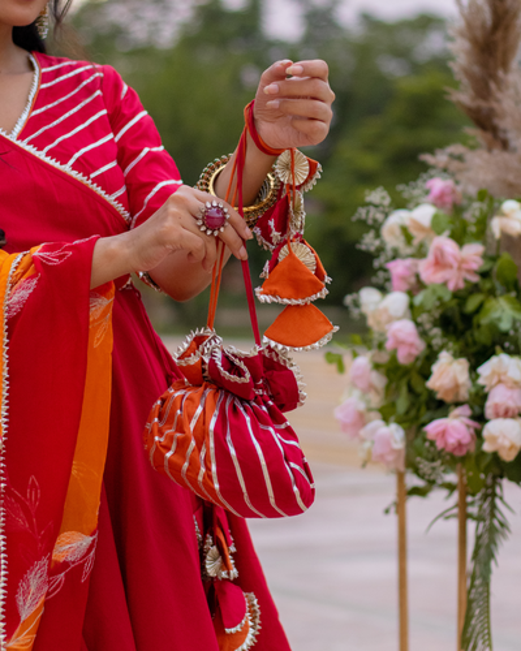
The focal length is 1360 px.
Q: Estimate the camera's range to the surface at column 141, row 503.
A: around 118.0 cm
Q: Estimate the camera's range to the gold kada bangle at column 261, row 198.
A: around 121.7 cm
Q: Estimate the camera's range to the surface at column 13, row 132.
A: around 120.9 cm
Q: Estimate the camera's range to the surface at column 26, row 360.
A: around 112.5 cm
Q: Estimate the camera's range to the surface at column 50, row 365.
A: around 112.6 cm
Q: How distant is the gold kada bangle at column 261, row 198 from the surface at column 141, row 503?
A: around 29.0 cm
